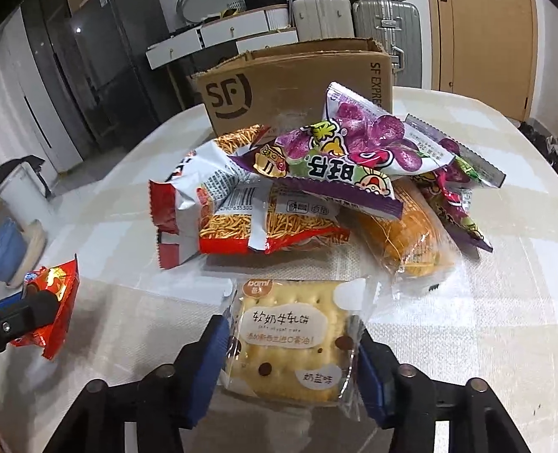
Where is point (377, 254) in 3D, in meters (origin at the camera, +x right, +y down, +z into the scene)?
(0.058, 0.015, 0.142)

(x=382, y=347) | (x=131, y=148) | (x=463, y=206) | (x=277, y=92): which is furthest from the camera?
(x=131, y=148)

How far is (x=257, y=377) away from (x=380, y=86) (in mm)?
255

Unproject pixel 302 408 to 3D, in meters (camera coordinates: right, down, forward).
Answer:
(0.011, 0.089, 0.102)

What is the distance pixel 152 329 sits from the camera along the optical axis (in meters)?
0.15

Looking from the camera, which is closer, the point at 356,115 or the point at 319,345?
the point at 319,345

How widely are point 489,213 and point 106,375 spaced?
13.00 inches

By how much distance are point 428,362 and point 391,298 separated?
0.04 m

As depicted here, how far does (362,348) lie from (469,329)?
0.273ft

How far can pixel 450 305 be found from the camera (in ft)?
0.40

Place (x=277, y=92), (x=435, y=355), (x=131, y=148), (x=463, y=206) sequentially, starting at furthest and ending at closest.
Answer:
(x=131, y=148) → (x=277, y=92) → (x=463, y=206) → (x=435, y=355)

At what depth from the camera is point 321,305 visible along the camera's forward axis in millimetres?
104

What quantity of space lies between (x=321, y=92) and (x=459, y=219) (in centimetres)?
17.8

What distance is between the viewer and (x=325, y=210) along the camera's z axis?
5.38 inches

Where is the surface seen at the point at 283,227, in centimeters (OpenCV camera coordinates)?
(0.2, 0.1, 14.2)

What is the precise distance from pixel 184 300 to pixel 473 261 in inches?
8.03

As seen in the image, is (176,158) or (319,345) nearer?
(319,345)

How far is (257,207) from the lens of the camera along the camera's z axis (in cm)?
14.8

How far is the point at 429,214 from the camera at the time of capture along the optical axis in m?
0.13

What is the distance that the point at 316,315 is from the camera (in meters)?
0.10

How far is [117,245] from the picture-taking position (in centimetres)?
23.2

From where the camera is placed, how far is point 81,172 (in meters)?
2.30

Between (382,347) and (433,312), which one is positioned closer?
(382,347)
